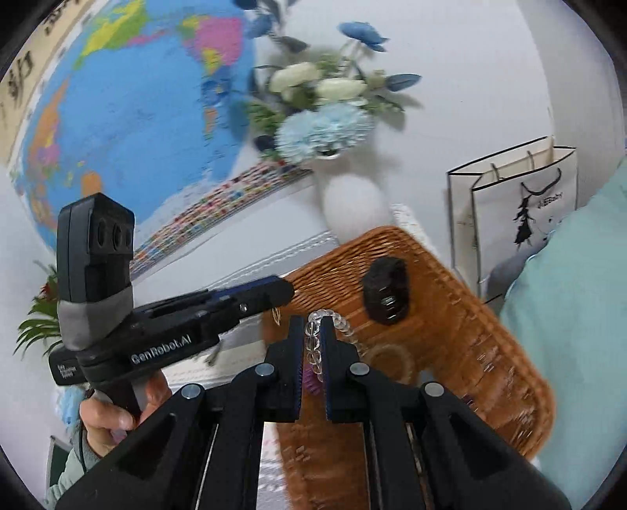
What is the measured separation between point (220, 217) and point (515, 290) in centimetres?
46.9

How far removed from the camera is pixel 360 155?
14.57 inches

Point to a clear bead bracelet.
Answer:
(314, 345)

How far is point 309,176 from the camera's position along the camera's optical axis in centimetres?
39.1

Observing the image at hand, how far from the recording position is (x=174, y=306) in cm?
16.0

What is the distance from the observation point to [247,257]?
0.48 meters

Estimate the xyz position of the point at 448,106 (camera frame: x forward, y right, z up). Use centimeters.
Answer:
(30.7, 23.8, 27.1)

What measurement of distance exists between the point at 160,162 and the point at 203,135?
0.10 m

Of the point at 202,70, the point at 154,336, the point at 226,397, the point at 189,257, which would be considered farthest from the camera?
the point at 189,257

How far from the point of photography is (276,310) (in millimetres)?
279

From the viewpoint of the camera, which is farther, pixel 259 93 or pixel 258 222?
pixel 258 222

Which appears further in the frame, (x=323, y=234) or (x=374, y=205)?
(x=323, y=234)

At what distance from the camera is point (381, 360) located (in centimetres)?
20.8

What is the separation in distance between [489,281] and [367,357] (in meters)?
0.35

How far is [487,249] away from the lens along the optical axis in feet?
1.15

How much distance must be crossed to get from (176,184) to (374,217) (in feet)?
1.15

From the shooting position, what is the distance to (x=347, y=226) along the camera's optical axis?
32.0 cm

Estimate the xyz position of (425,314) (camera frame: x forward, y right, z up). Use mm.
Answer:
(226, 117, -55)
